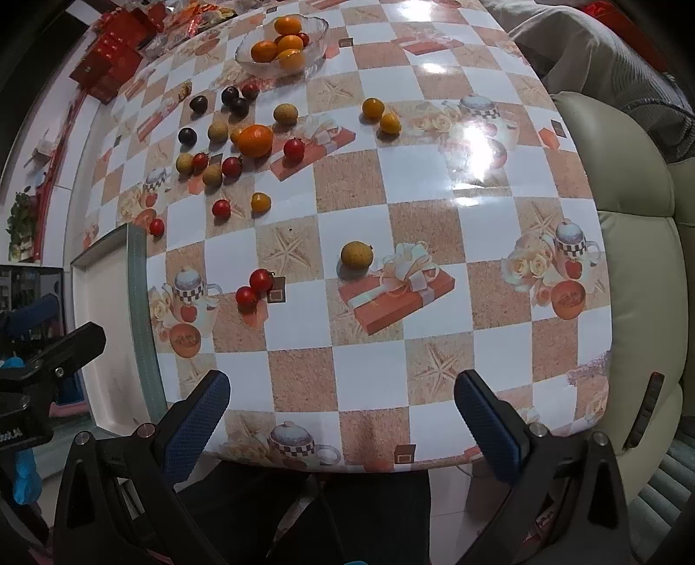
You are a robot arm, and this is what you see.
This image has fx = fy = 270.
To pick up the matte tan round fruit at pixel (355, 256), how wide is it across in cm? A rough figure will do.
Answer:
3
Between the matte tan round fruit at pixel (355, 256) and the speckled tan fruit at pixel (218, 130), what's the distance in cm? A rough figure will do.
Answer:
23
